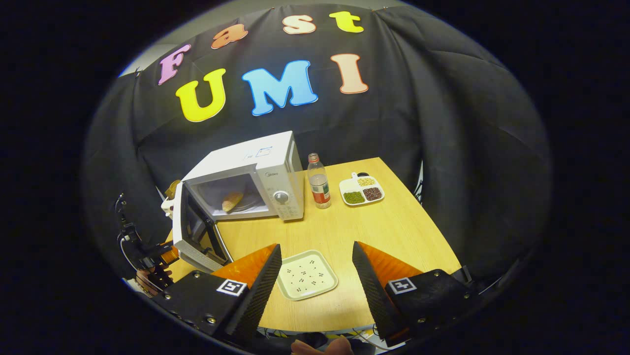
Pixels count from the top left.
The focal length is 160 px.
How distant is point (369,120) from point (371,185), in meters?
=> Approximately 0.404 m
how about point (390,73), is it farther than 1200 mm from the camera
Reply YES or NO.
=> NO
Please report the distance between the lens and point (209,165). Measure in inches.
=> Approximately 18.4 in
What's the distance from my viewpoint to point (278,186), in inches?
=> Approximately 16.8 in
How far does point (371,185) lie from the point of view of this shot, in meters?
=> Approximately 0.586 m
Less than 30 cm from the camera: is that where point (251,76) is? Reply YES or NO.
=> NO
